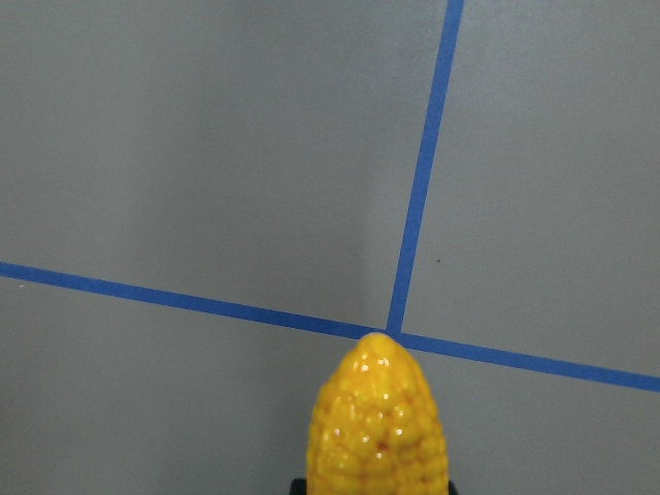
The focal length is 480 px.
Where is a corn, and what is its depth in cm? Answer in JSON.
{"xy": [376, 438], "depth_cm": 14.8}
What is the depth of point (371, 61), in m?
0.312
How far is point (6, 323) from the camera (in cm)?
33.6
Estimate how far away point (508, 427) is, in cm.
32.9
